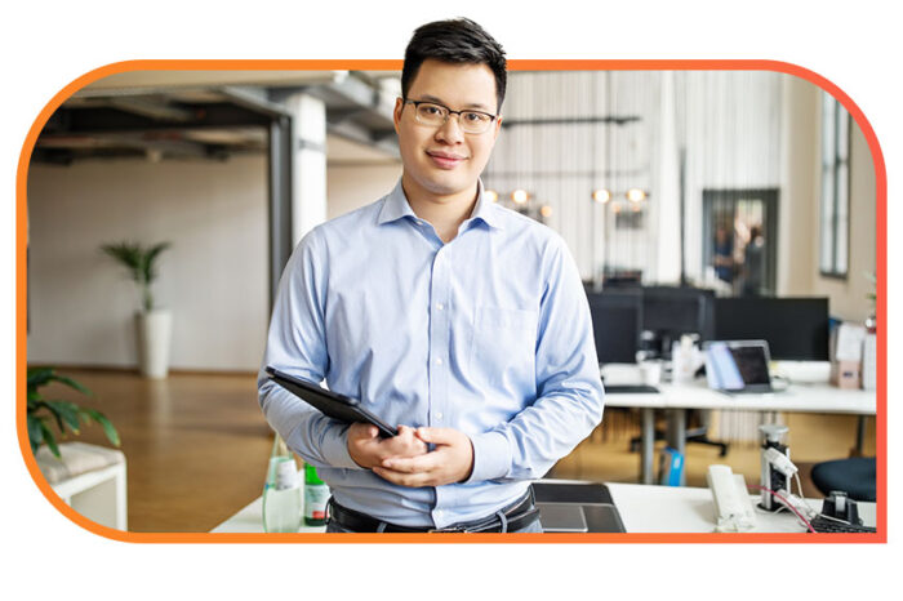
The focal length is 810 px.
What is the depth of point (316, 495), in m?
1.996
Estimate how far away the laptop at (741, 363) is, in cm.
407.8
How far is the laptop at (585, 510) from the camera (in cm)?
215.4
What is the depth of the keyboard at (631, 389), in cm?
407.0
